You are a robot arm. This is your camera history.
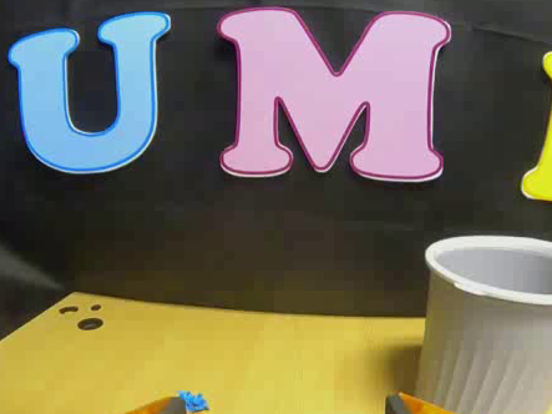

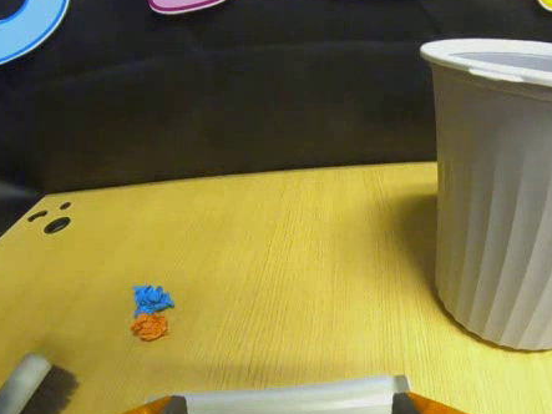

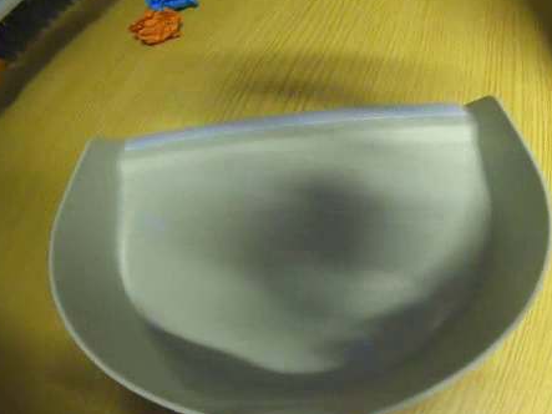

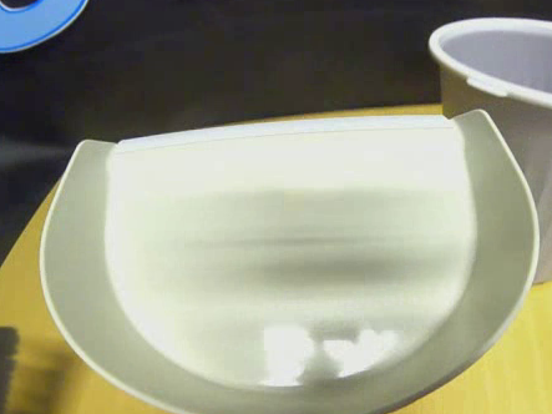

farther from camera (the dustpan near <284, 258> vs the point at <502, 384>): The point at <502, 384>
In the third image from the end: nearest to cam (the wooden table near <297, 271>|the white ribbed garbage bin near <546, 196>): The white ribbed garbage bin
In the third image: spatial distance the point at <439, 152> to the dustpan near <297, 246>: 3 inches
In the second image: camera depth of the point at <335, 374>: 12 inches
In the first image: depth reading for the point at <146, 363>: 23 inches
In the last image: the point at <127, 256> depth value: 7 inches
